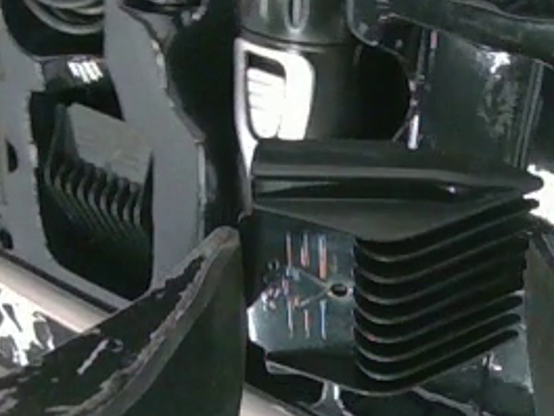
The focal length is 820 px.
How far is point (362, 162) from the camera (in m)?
0.139
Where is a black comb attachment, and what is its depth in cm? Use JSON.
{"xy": [437, 224], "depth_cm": 13.2}
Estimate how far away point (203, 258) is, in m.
0.126
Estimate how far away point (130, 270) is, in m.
0.257
